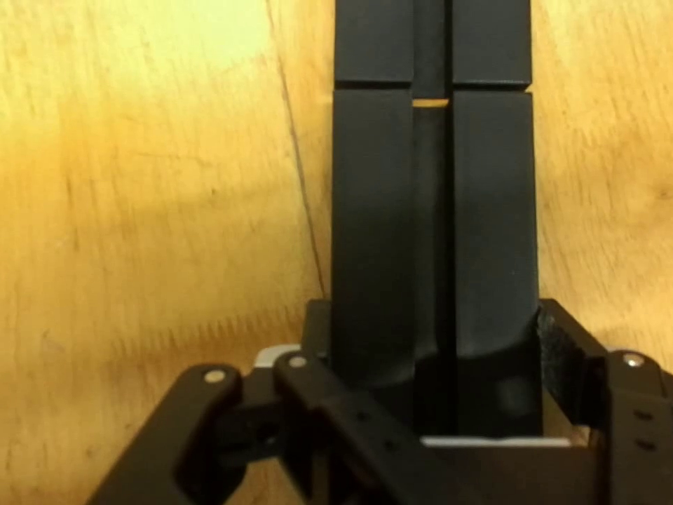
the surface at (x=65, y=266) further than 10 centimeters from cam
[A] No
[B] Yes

[B]

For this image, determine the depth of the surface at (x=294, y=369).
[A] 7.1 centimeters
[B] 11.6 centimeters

[B]

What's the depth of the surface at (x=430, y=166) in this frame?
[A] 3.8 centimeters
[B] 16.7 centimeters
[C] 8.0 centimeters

[B]

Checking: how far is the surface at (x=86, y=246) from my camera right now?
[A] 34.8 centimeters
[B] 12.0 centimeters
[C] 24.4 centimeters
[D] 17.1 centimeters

[D]

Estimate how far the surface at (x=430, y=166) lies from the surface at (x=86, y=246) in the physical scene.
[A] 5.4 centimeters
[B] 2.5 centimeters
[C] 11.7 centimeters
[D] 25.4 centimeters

[C]

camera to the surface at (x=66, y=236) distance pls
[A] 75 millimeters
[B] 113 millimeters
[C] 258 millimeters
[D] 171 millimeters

[D]

